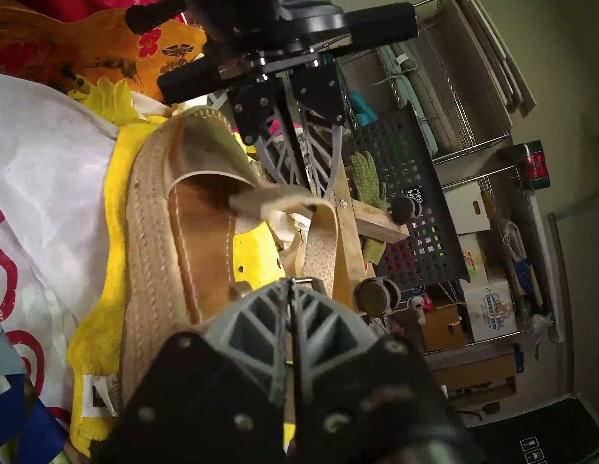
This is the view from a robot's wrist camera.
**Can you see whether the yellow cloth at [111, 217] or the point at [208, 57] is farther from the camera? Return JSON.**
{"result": "yellow cloth at [111, 217]"}

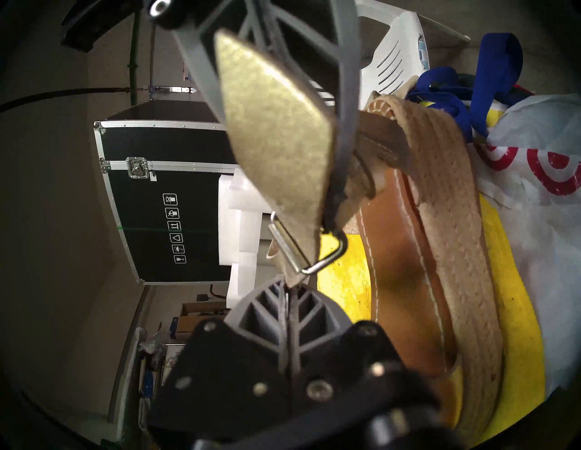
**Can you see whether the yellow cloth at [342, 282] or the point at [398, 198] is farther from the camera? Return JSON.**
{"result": "yellow cloth at [342, 282]"}

